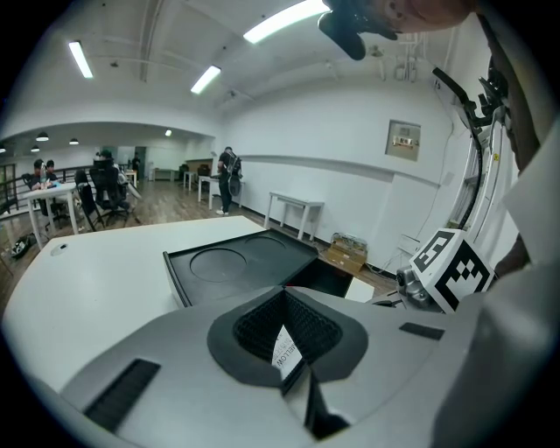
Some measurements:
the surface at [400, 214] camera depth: 1.49 m
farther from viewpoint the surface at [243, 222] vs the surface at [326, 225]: the surface at [326, 225]
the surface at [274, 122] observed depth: 2.48 m
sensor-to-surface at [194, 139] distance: 4.14 m
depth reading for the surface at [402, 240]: 1.51 m
